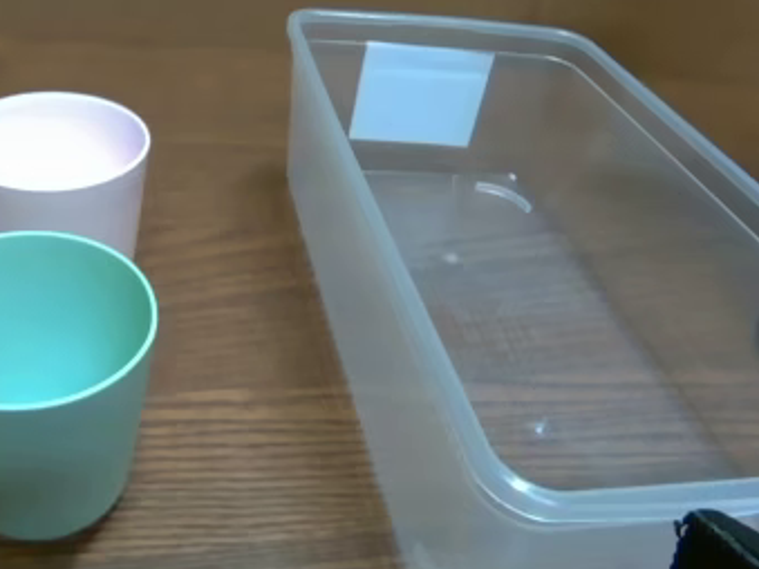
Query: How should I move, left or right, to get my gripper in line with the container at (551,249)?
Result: right
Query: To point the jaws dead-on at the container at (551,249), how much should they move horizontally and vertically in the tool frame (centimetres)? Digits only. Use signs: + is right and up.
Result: 13.7, -10.5
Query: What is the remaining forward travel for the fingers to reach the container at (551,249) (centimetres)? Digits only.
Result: 32.8
